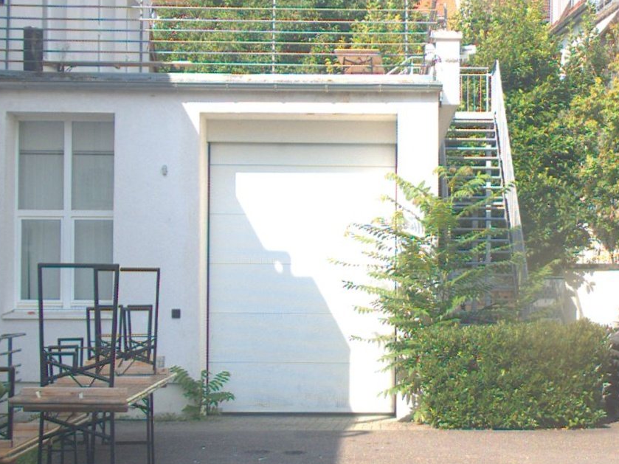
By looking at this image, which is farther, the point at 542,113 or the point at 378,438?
the point at 542,113

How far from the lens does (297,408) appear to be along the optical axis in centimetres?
1546

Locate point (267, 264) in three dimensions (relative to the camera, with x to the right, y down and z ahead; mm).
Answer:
(-534, 399, 15546)

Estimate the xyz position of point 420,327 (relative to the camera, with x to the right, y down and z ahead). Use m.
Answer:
(1.30, 1.07, 13.87)

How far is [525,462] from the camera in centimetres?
1026

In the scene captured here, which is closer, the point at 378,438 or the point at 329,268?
the point at 378,438

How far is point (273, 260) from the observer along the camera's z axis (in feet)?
51.0

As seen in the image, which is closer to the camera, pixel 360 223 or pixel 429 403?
pixel 429 403

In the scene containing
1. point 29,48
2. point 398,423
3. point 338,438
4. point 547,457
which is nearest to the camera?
point 547,457

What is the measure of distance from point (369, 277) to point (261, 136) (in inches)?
87.3

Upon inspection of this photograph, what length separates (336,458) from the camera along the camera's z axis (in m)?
10.3

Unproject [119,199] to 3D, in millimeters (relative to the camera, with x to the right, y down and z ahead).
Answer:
(-2319, -375, 14959)

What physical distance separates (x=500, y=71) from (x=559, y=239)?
371cm

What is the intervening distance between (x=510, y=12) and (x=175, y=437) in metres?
18.5

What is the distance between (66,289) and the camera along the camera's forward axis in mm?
15393

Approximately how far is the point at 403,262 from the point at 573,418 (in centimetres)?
279

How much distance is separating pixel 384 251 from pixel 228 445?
4.75 m

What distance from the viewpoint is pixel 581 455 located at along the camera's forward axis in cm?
1066

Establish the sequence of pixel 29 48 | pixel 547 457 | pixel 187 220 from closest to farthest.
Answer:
pixel 547 457, pixel 187 220, pixel 29 48

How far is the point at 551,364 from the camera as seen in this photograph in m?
12.6

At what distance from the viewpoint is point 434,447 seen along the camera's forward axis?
36.5ft

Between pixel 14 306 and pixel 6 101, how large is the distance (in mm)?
2426

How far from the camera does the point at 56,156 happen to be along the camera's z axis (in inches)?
623
